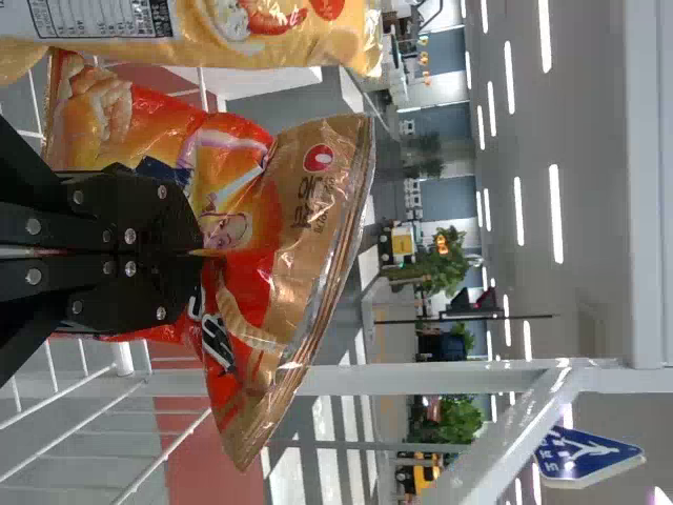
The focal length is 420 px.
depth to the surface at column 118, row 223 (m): 0.127
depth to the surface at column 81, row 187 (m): 0.115
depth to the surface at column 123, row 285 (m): 0.130
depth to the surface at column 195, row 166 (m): 0.207
